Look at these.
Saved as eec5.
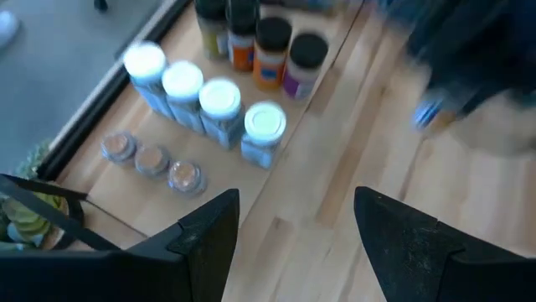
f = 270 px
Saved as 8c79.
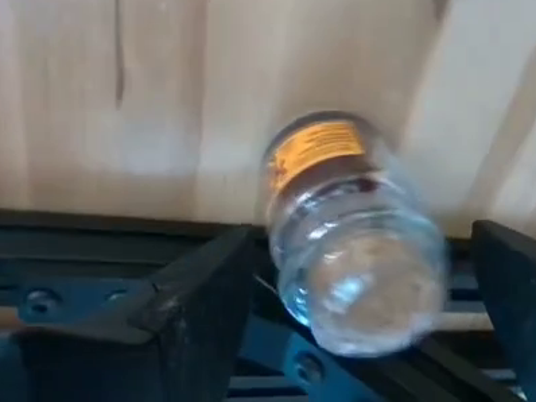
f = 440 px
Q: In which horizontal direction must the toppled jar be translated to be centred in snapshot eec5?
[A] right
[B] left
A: [A] right
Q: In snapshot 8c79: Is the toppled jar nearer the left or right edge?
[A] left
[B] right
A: [B] right
